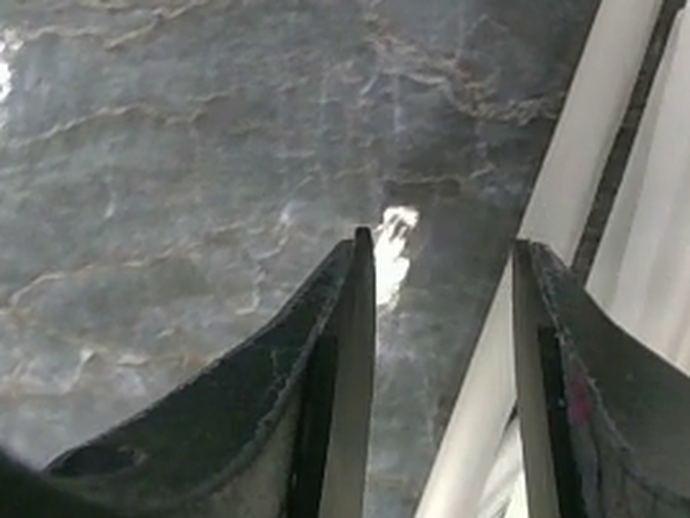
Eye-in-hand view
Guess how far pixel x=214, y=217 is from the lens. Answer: That's 16.4 cm.
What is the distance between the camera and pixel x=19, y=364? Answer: It's 18.1 cm away.
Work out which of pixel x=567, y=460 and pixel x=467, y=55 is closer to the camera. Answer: pixel x=567, y=460
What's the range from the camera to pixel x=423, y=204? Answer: Roughly 16.0 cm from the viewpoint.
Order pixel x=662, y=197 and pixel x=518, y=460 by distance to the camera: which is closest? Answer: Pixel x=662, y=197 is closest.
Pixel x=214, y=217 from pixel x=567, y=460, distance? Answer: About 9.2 cm.
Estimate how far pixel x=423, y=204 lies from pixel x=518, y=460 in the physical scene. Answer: Best guess: 4.9 cm.
